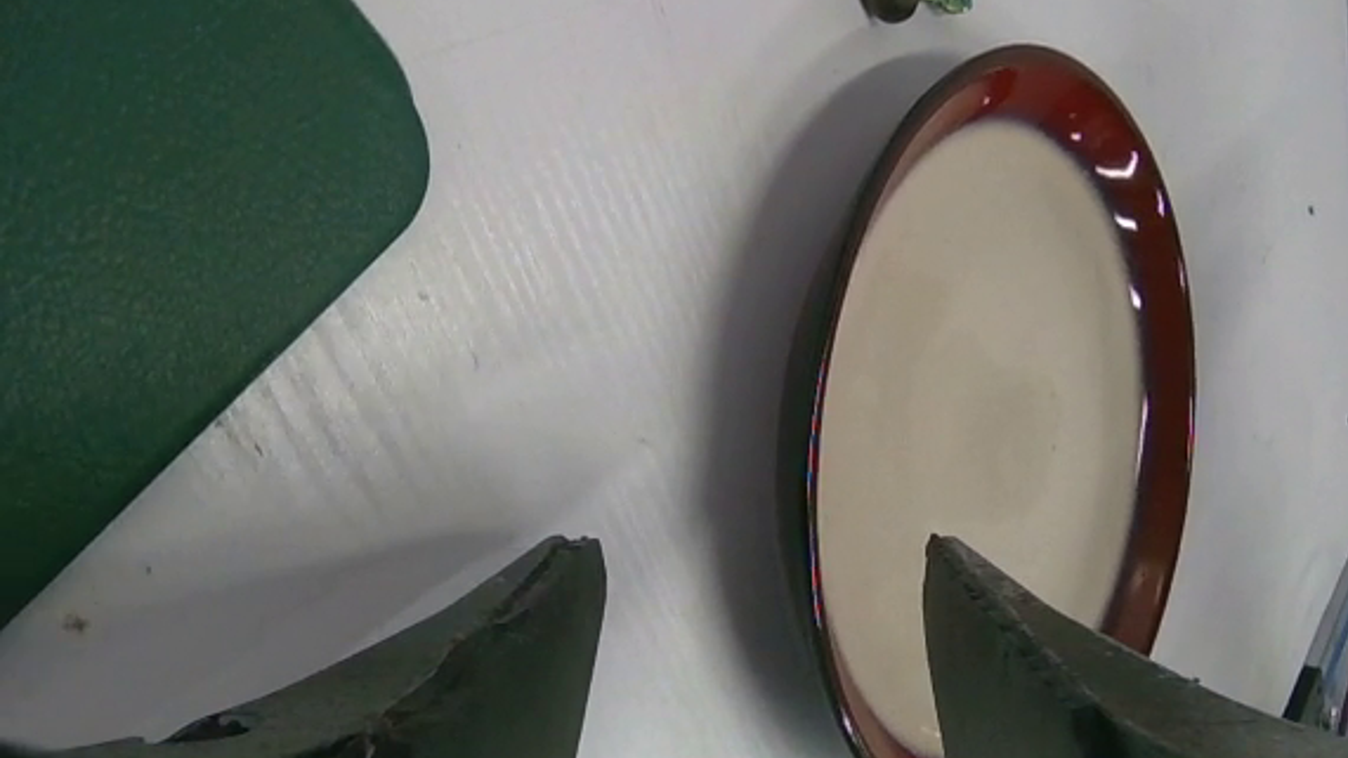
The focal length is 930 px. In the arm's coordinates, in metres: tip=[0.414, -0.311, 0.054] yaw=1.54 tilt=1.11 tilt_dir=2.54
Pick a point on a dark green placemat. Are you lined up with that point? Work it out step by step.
Dark green placemat: pixel (213, 138)
Spot straight below the gripper: (631, 537)
Gap right in the picture ≈ -0.072 m
Gap up in the picture ≈ 0.056 m
Picture right, in the arm's axes = (cos(yaw), sin(yaw)) = (cos(1.54), sin(1.54)) = (0.031, 1.000)
Picture up, in the arm's axes = (-sin(yaw), cos(yaw)) = (-1.000, 0.031)
Move = gap right × picture right + gap up × picture up = -0.072 × (0.031, 1.000) + 0.056 × (-1.000, 0.031) = (-0.058, -0.070) m
Goal = tip + move = (0.414, -0.311) + (-0.058, -0.070) = (0.356, -0.381) m
Length of the move = √((-0.058)² + (-0.070)²) = 0.091 m
Lined up (within 0.02 m)? 0.091 ≥ 0.02, so no
